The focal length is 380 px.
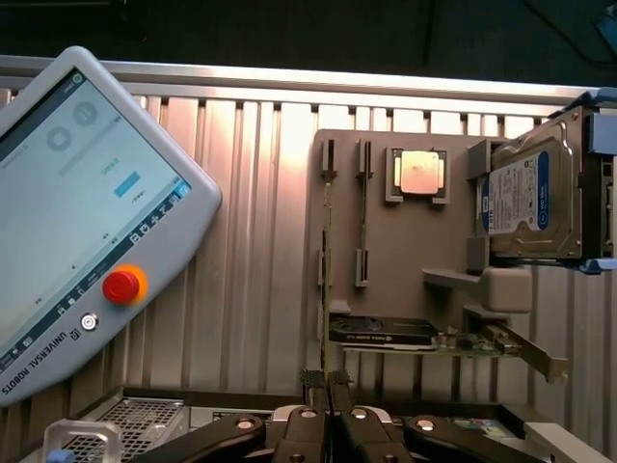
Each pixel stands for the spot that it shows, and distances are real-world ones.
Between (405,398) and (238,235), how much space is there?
0.240m

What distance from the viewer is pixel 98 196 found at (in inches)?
14.18

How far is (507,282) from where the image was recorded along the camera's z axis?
250 mm

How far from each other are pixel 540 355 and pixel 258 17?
1329mm

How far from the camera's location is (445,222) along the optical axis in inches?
15.36

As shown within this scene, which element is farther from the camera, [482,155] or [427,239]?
[427,239]

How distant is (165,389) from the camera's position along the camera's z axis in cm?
38.2

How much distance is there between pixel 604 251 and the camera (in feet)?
0.793

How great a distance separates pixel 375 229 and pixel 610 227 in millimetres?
193

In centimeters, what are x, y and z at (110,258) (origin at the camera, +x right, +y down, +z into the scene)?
(-18.7, 2.2, 35.8)

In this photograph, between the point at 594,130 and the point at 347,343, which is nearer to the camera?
the point at 594,130

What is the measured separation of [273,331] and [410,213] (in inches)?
7.27

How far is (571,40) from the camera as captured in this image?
4.273 feet

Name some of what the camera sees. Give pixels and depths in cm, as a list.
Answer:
- teach pendant (77, 193): 36.1 cm

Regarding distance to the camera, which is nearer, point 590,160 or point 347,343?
point 590,160

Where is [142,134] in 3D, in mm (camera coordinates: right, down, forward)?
(-156, -96, 356)

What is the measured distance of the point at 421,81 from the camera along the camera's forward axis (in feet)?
1.331

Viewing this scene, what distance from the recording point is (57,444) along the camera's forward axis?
0.249m
